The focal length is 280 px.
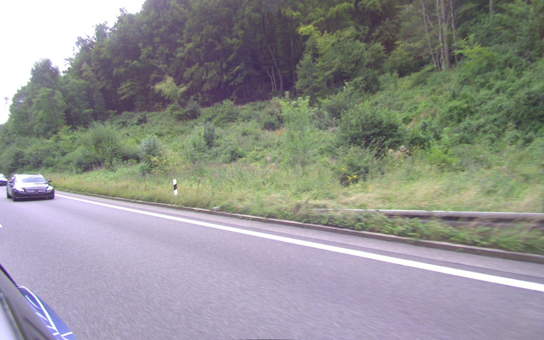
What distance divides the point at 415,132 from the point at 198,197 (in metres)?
20.4

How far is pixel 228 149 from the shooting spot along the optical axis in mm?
32946

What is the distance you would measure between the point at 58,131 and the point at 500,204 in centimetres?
8364

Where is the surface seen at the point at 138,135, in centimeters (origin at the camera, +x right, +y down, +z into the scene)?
(-2814, -712, 6142)

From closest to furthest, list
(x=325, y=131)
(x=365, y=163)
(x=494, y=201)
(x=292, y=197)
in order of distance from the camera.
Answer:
(x=494, y=201), (x=292, y=197), (x=365, y=163), (x=325, y=131)

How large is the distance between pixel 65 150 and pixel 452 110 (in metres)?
59.9

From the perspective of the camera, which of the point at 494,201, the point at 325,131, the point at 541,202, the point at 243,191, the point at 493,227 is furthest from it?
the point at 325,131

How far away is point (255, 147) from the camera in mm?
33590

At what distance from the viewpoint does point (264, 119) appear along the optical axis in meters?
48.8

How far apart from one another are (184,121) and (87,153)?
28.2 meters

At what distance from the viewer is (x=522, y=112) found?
21121mm

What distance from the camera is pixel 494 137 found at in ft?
71.0

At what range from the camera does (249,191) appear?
1200 centimetres

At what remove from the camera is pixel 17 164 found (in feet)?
188

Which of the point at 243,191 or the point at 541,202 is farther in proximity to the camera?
the point at 243,191

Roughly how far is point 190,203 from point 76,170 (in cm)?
3731

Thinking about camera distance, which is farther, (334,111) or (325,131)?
(334,111)

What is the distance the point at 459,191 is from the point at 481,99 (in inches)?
954

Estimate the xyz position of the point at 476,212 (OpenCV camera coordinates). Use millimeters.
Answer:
(3916, 799, 5316)

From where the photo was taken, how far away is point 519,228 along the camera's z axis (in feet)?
16.0

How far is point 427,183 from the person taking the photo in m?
9.07

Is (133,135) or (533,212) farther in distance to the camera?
(133,135)

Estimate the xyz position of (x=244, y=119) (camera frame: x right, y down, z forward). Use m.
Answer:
(-5.12, -10.48, 61.12)
